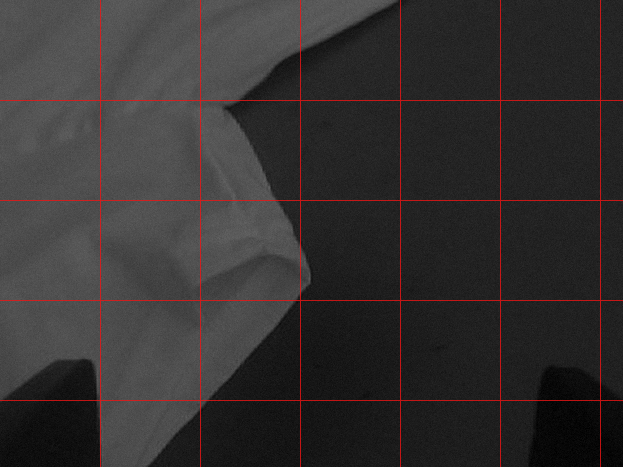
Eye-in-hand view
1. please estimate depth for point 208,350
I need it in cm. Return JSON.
{"value_cm": 27.3}
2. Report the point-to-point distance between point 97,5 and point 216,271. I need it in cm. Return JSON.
{"value_cm": 10.4}
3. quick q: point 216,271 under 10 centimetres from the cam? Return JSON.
{"value": false}
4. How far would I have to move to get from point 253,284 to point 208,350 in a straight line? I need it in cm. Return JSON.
{"value_cm": 2.7}
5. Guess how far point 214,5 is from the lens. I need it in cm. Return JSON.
{"value_cm": 28.3}
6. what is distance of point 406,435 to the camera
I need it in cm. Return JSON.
{"value_cm": 27.8}
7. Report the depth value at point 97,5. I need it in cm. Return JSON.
{"value_cm": 28.2}
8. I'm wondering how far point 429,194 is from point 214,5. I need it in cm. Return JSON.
{"value_cm": 10.2}
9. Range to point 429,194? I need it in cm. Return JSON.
{"value_cm": 28.4}
